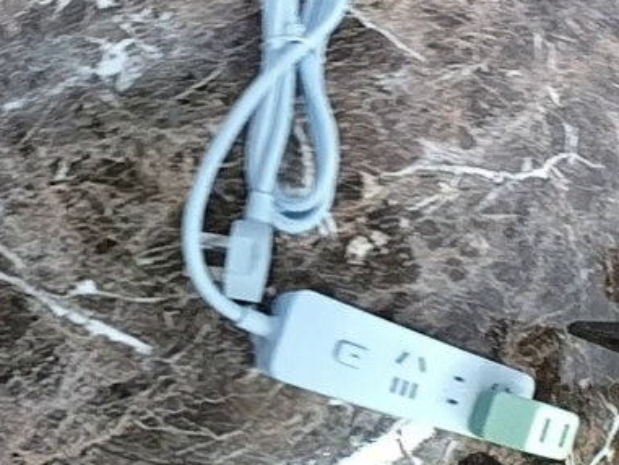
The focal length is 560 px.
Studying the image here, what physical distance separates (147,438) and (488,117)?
288mm

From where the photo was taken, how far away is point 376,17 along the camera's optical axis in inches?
13.04

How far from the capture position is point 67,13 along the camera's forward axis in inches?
9.71

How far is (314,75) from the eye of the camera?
0.274 m

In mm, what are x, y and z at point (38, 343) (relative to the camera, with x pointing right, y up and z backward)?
(-120, -52, -225)

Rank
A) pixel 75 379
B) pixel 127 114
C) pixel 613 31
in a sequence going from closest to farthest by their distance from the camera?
pixel 75 379
pixel 127 114
pixel 613 31

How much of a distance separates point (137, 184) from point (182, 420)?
0.115m

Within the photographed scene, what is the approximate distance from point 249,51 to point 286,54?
0.107 ft

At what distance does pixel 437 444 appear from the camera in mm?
314

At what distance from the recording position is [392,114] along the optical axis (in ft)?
1.069

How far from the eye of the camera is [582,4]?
0.447 m

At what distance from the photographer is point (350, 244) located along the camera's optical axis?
0.989ft

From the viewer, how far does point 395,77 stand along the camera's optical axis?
33.1 cm

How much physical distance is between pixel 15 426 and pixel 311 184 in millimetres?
189

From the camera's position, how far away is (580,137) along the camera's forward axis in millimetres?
410

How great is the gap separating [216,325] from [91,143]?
4.17 inches

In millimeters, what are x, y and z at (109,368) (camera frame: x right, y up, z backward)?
(-90, -63, -239)

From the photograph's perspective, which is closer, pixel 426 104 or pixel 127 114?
pixel 127 114

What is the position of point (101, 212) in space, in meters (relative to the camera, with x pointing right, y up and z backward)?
(-0.096, 0.009, -0.245)

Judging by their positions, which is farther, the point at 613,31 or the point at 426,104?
the point at 613,31

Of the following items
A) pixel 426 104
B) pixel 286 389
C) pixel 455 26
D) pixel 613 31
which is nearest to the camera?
pixel 286 389

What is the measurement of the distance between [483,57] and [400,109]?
0.094 metres

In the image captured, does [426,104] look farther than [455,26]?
No
